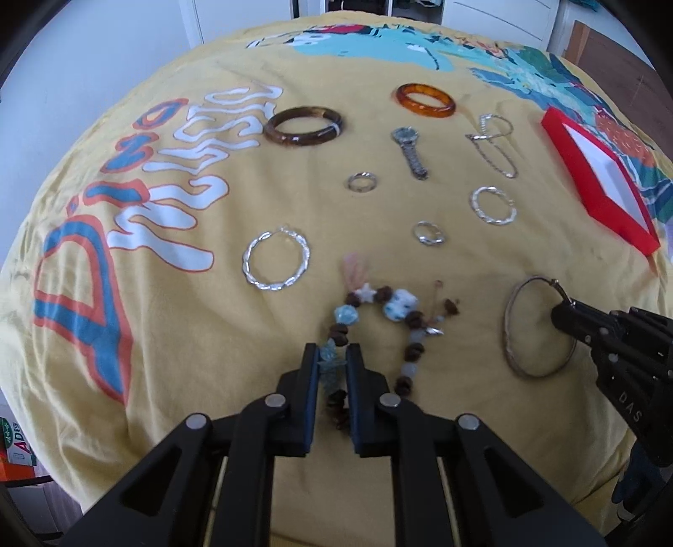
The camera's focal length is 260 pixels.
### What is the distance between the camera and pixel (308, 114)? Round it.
23 cm

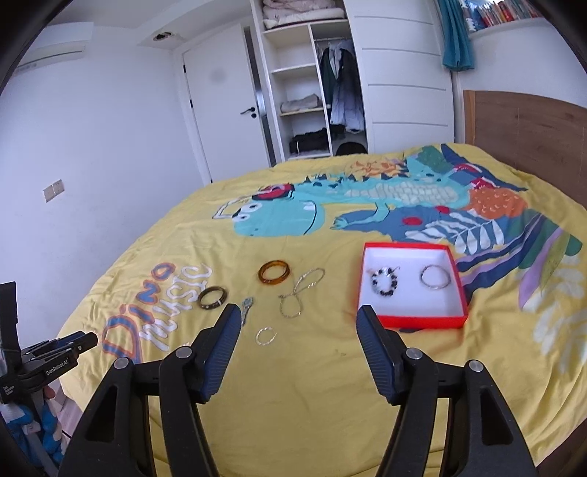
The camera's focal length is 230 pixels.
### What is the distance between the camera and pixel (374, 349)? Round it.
8 cm

